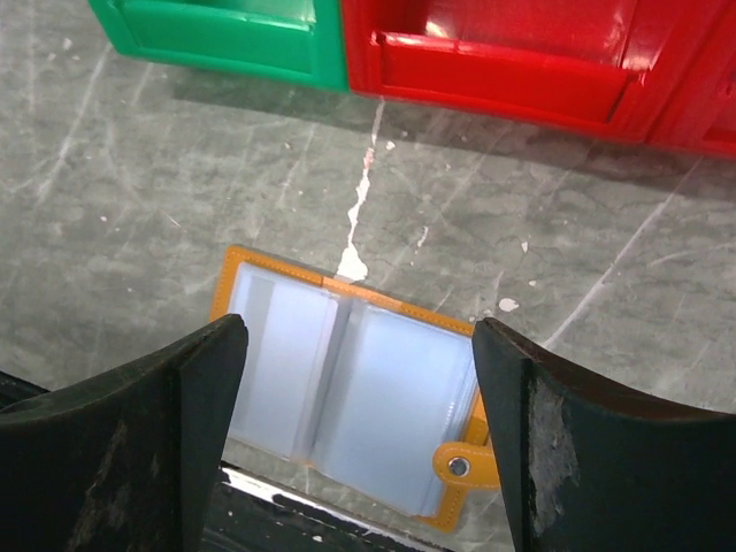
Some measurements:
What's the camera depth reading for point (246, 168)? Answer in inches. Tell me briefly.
Somewhere near 9.5 inches.
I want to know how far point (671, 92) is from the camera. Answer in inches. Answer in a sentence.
It's 5.9 inches away.
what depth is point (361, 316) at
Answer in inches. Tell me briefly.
Estimated at 9.0 inches.
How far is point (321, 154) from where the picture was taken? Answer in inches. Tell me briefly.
Depth: 9.1 inches.
